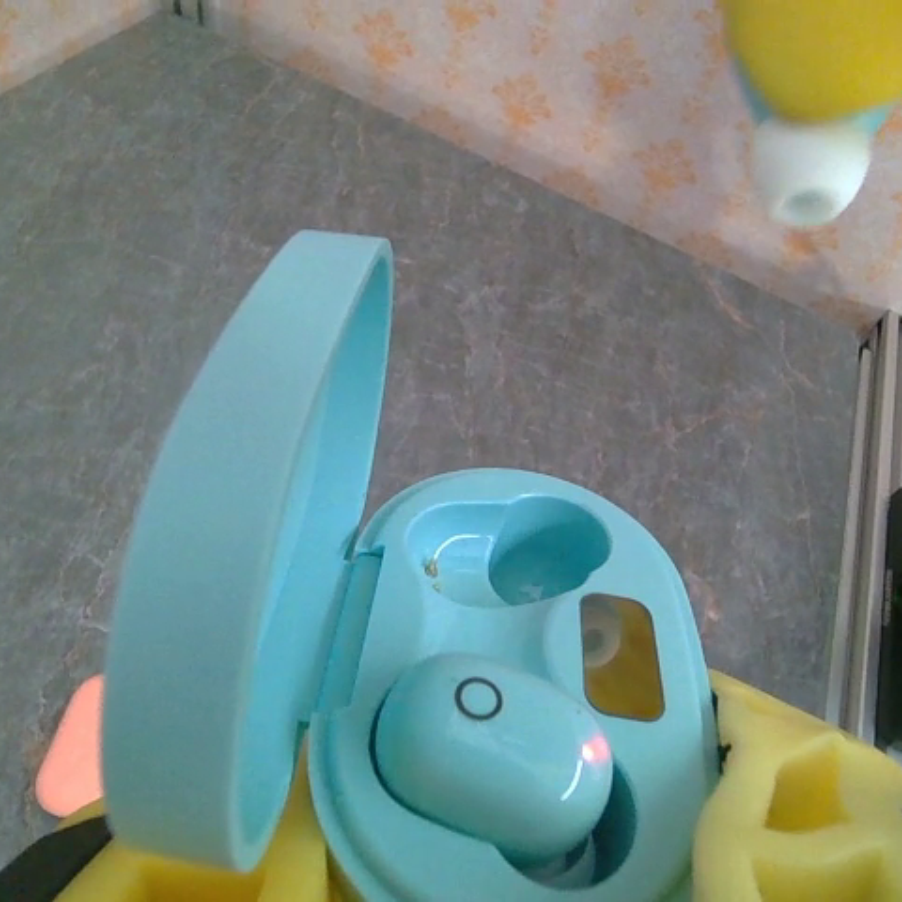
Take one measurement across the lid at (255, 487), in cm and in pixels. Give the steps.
Real size ≈ 5.3 cm
Opposite edges: (166, 853), (317, 234)
Apparent size = sqrt((317 - 166)^2 + (853 - 234)^2) = 637 px
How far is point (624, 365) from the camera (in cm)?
55.6
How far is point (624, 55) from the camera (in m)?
0.610
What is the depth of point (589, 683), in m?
0.075
